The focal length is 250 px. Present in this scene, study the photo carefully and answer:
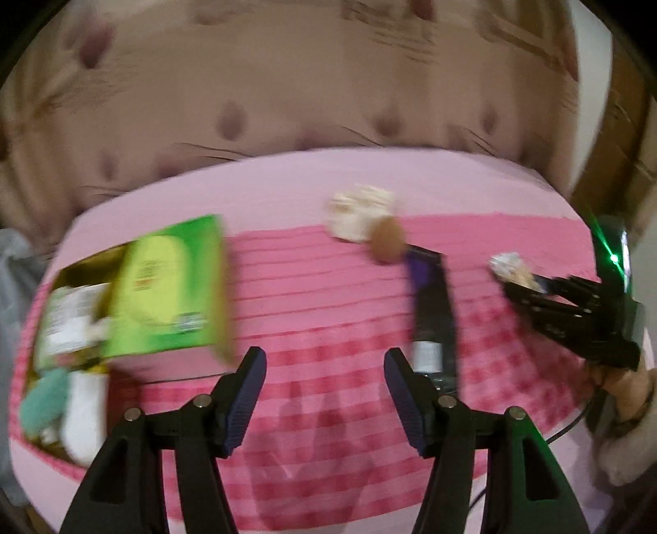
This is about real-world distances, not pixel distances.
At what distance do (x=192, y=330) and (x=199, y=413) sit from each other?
87 mm

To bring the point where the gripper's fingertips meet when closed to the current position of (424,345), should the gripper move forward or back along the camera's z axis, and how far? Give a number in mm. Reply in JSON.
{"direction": "forward", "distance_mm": 50}

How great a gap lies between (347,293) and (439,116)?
1.369 ft

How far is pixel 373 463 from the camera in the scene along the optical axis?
0.465 feet

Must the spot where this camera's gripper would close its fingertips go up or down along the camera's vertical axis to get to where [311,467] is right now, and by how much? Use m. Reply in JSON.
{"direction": "down", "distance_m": 0.094}

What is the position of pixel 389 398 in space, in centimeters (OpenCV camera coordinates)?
(4.9, 8.8, 17.2)

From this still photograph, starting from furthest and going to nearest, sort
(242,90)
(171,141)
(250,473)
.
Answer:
1. (171,141)
2. (242,90)
3. (250,473)

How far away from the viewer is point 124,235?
0.298 metres

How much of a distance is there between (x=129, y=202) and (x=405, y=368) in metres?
0.516

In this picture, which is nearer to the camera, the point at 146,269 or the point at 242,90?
the point at 146,269

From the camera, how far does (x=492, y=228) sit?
29.5cm

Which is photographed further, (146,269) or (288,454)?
(146,269)

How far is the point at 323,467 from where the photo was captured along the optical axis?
0.463 ft

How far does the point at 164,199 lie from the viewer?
34.7 centimetres

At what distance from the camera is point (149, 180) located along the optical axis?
15.40 inches

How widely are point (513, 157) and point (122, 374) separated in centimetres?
82.6

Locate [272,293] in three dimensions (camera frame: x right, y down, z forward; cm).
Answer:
(-4.9, 1.1, 23.1)

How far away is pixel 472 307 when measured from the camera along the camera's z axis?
219 mm

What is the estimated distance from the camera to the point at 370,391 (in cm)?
17.6

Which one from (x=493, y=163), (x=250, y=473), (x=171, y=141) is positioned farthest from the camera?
(x=493, y=163)

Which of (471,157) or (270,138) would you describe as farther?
(471,157)

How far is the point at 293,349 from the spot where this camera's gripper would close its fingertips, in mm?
75

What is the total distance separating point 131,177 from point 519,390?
0.685m

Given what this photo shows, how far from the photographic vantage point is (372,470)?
138mm

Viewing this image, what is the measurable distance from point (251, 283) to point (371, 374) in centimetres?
13.9

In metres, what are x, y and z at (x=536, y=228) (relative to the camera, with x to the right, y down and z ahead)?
(0.353, -0.089, 0.305)

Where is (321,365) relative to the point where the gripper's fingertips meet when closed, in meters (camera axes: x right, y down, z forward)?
(-0.003, 0.031, 0.059)
